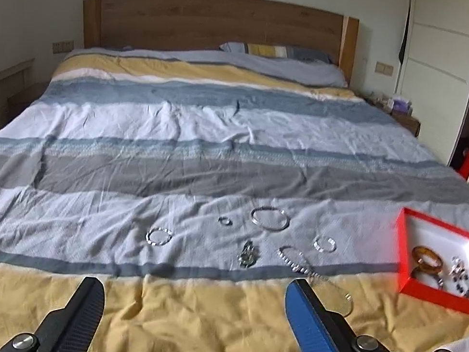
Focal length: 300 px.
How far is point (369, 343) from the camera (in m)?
0.074
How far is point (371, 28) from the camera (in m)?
1.609
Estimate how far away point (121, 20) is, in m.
1.636
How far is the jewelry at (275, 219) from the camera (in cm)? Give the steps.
Actual span ≈ 7.4 cm
Edges: (250, 212), (289, 224)
Span in pixels = √((289 − 250)² + (224 − 212)²) = 41 px
Distance from the camera = focal length × actual span / span in pixels = 300 × 7.4 / 41 = 54.1 cm
